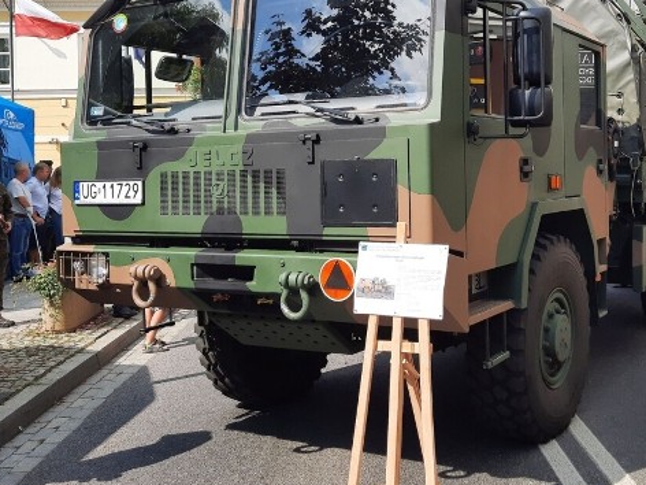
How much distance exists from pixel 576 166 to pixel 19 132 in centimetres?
1101

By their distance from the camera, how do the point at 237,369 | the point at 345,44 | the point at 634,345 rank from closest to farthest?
1. the point at 345,44
2. the point at 237,369
3. the point at 634,345

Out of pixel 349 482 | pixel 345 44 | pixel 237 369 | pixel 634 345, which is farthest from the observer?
pixel 634 345

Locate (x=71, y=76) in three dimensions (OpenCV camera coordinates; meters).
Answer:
(-8.83, -5.88, 31.95)

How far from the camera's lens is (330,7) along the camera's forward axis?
4.63 m

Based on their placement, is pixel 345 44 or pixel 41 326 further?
pixel 41 326

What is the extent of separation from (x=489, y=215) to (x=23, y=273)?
359 inches

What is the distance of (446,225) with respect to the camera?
412 centimetres

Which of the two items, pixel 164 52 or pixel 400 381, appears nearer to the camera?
pixel 400 381

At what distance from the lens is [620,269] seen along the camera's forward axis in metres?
7.06

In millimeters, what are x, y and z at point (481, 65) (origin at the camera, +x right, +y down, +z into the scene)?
(809, -907, 4503)

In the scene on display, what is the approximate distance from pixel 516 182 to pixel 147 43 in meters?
2.33

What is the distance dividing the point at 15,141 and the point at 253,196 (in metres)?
10.9

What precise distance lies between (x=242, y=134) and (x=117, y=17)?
1455mm

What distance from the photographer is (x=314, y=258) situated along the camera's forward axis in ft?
14.0

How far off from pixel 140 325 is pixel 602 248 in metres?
4.98

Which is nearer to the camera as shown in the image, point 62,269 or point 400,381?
point 400,381

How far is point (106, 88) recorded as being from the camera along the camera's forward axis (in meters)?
5.38

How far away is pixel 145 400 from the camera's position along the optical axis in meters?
6.64

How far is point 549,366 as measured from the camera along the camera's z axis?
5.16 metres

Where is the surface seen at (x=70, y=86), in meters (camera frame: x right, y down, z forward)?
(-8.96, -5.55, 32.28)

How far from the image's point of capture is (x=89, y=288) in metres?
5.11

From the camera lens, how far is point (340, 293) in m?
4.18
